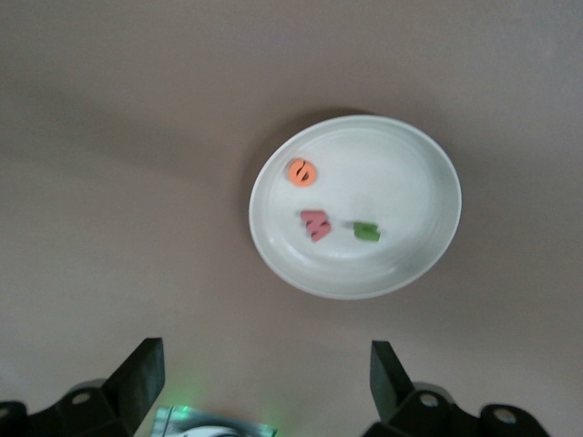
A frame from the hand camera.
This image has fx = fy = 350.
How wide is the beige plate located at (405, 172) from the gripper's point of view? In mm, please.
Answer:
196 mm
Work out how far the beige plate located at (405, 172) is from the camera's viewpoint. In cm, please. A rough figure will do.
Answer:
33 cm
